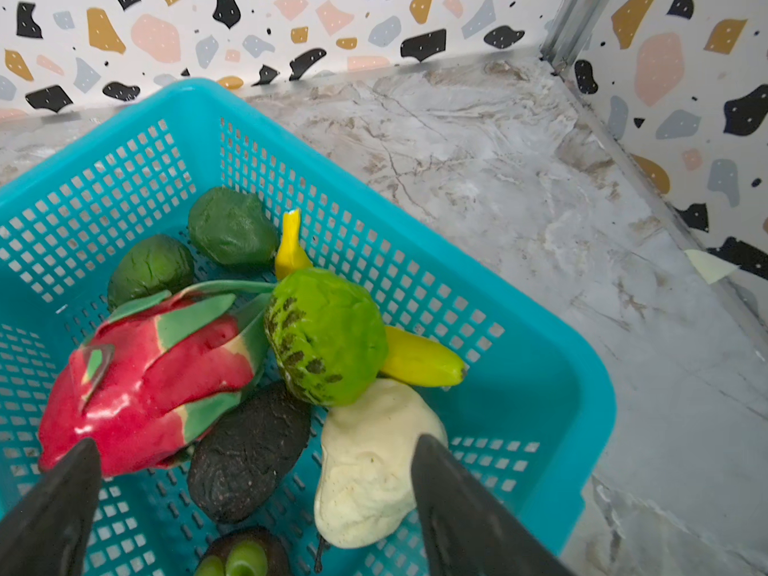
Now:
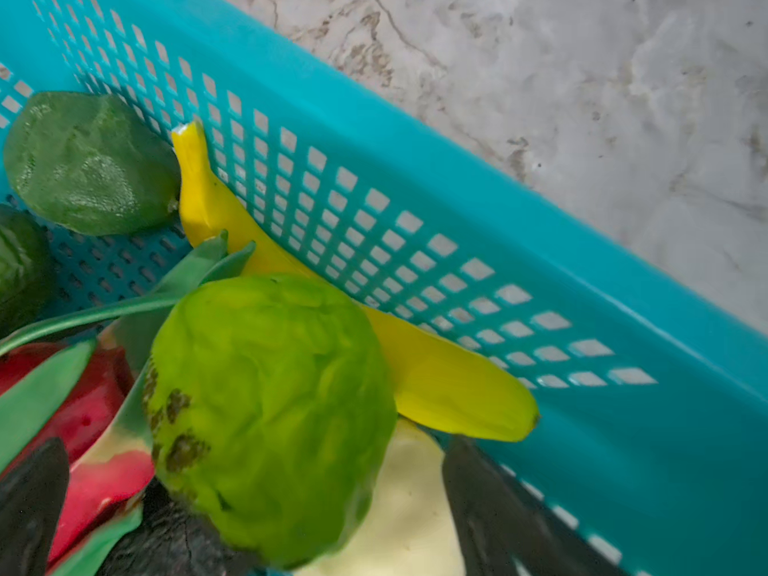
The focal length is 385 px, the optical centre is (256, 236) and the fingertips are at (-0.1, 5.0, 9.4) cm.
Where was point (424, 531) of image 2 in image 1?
[399, 412]
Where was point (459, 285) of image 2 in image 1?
[438, 305]
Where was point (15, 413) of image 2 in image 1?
[200, 312]
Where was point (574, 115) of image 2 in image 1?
[511, 254]
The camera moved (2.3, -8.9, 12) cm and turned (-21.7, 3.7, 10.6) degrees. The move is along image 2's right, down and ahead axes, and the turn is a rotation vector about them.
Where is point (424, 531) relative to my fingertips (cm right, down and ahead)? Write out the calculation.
Match in image 1: (399, 412)
Lens distortion: small
Corrected for the turn = (399, 412) rotated by (21.7, -3.7, -10.6) degrees = (375, 231)
Disparity in y = 231 - 531 = -300 px
Pixels from centre = 231 - 236 = -5 px
Depth = (focal length × move down - pixels from centre × move ahead) / disparity = (385 × (-8.9) - (-5) × 12) / (-300) = (-3426.5 - (-60)) / (-300) = -3366.5 / (-300) = 11.2 cm
Right of the camera ≈ 4.9 cm
Down from the camera ≈ 8.1 cm
From the fingertips = (right, down, depth) - fingertips = (4.9, 8.1, 11.2) - (-0.1, 5.0, 9.4) = (5.0, 3.1, 1.8) cm
Is that point where the fingertips would close? no
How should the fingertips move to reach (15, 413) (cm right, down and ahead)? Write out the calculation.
Match in image 1: (200, 312)
Lens distortion: small
Corrected for the turn = (200, 312) rotated by (21.7, -3.7, -10.6) degrees = (176, 177)
Disparity in y = 177 - 413 = -236 px
Pixels from centre = 177 - 236 = -59 px
Depth = (focal length × move down - pixels from centre × move ahead) / disparity = (385 × (-8.9) - (-59) × 12) / (-236) = (-3426.5 - (-708)) / (-236) = -2718.5 / (-236) = 11.5 cm
Right of the camera ≈ -7.2 cm
Down from the camera ≈ 5.0 cm
From the fingertips = (right, down, depth) - fingertips = (-7.2, 5.0, 11.5) - (-0.1, 5.0, 9.4) = (-7.1, 0.0, 2.1) cm
Is that point where the fingertips would close? no
